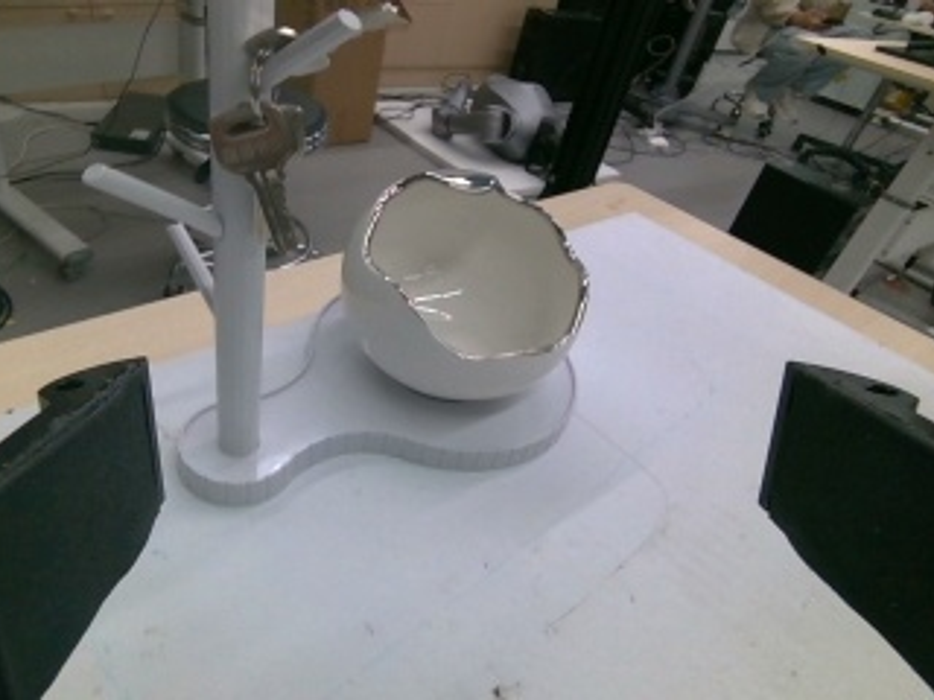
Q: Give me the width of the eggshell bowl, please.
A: Approx. 0.123 m.
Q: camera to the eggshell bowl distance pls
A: Approx. 0.395 m.
